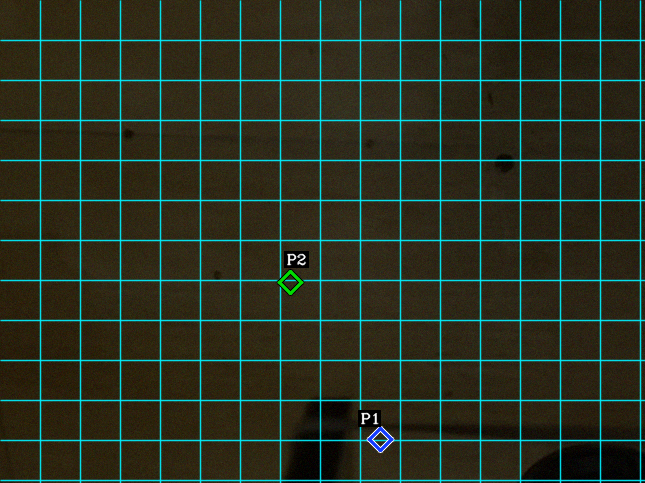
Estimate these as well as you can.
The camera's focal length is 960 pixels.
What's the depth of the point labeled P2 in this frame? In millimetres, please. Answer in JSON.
{"estimate_mm": 539}

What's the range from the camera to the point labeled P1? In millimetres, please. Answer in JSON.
{"estimate_mm": 550}

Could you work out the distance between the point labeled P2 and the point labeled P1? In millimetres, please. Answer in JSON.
{"estimate_mm": 104}

